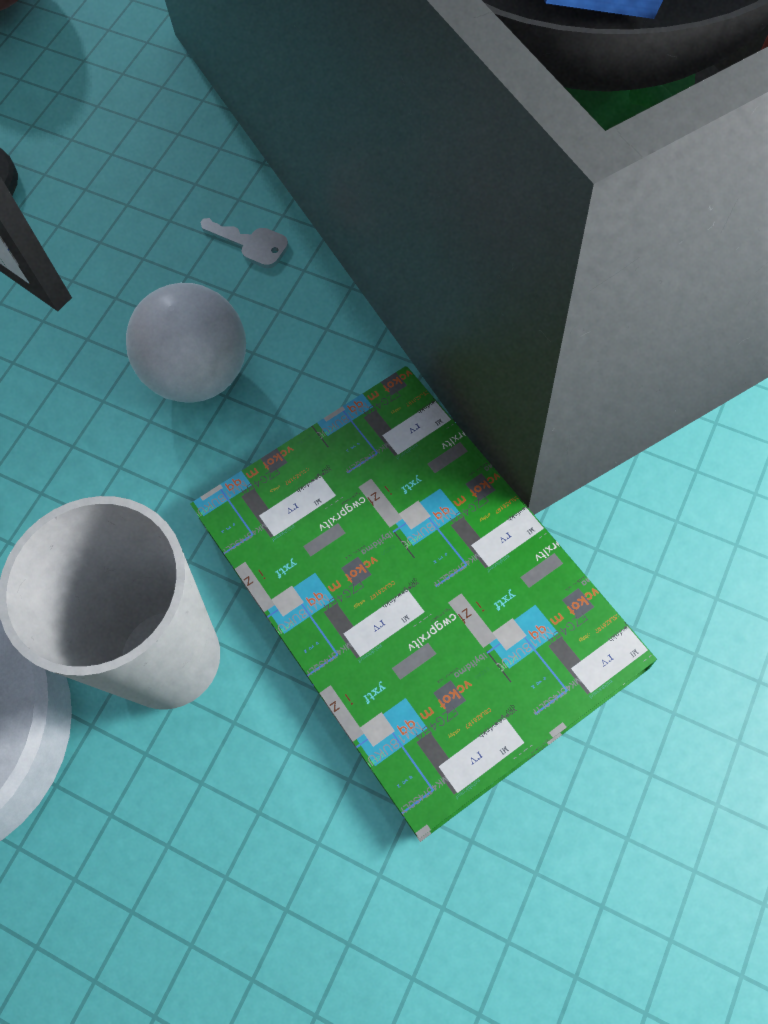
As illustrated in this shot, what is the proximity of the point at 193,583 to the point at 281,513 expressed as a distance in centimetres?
8.6

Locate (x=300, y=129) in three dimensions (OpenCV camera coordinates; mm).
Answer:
(-39, -180, 450)

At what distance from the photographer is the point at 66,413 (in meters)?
0.483

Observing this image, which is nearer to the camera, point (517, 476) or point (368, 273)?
point (517, 476)

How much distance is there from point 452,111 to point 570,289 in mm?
68

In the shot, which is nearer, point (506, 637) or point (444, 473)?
point (506, 637)

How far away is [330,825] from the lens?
0.396 meters

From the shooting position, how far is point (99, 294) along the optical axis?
511mm

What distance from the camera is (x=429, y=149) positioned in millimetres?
327

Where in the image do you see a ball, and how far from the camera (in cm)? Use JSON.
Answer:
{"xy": [186, 342], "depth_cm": 43.4}

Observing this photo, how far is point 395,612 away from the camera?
413mm

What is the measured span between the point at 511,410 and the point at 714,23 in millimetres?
151

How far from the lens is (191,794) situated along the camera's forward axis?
405 millimetres

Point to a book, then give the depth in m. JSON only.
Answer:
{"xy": [420, 598], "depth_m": 0.414}

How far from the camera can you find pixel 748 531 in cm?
43.7

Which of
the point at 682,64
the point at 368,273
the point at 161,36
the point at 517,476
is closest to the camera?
the point at 682,64

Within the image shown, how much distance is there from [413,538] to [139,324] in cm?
16.0

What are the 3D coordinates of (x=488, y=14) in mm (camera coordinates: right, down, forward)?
(29, -140, 270)

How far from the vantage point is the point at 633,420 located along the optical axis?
0.412m
